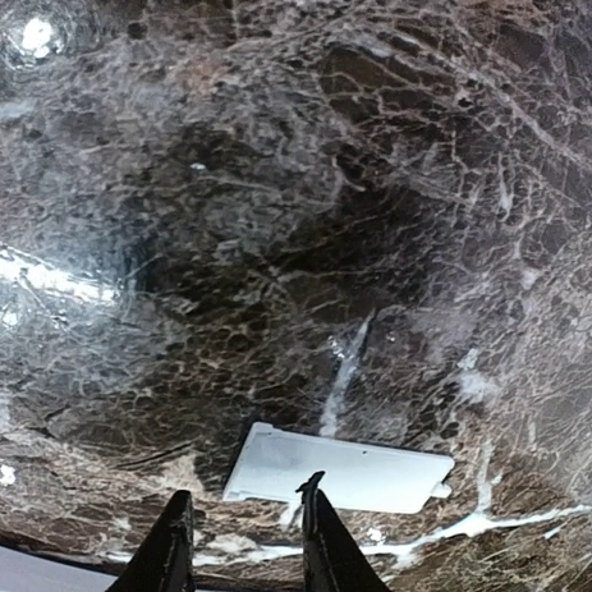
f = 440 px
Nudging the remote at (x=3, y=569) so it sits nearer the image's vertical centre line means moving it which way, left or right? Answer: Right.
Stitching this image onto the right end of a panorama, would the remote at (x=3, y=569) sit nearer the stitch line than the far edge? Answer: Yes.
